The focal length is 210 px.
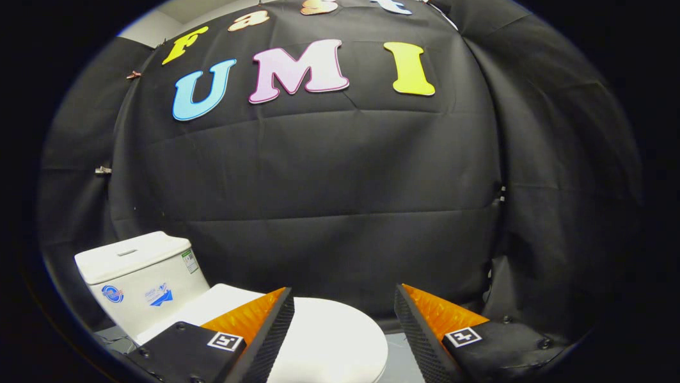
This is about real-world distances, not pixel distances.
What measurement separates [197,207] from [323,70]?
0.738 metres

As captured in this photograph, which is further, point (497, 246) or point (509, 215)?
point (497, 246)

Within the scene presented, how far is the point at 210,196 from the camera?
2.180 ft

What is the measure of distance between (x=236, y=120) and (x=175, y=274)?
609 mm

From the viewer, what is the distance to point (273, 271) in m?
0.677

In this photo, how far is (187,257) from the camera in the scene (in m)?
0.444

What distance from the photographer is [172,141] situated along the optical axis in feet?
2.123

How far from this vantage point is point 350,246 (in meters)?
0.672

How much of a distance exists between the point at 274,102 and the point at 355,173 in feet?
1.340

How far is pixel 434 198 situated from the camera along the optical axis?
2.166 feet

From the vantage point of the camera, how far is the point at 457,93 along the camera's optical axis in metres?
0.639

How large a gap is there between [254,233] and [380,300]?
542 mm

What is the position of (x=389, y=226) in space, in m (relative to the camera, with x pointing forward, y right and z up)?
(0.667, 0.164, -0.130)

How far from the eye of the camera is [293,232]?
0.669 m

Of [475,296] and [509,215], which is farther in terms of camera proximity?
[475,296]

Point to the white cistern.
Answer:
(138, 278)

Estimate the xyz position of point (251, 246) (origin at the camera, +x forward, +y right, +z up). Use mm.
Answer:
(671, -315, -217)
